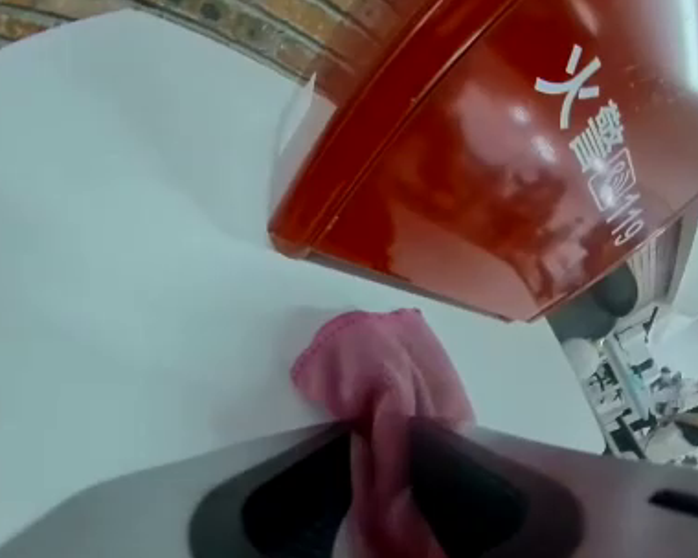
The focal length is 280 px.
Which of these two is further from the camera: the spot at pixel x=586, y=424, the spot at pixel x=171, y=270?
spot at pixel x=586, y=424
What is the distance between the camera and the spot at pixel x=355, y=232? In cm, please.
14.4
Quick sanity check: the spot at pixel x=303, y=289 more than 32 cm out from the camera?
no
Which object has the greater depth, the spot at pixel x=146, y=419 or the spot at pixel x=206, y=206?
spot at pixel x=206, y=206
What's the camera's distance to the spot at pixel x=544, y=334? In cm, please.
38.4
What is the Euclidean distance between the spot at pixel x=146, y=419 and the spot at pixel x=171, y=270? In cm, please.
6.4
